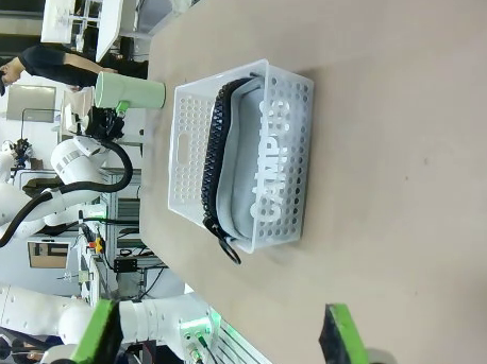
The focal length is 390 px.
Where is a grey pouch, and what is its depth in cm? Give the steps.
Position in the image: (230, 170)
Endpoints: (224, 250), (237, 80)
Span in the image = sqrt((237 - 224)^2 + (250 - 80)^2) = 170 px
Physical span ≈ 20.2 cm
Depth = focal length * physical span / span in the image = 390 * 20.2 / 170 = 46.3 cm
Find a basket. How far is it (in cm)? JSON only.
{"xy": [279, 183], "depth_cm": 42.3}
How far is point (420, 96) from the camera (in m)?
0.29
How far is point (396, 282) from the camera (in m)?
0.32
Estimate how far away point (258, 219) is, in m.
0.41
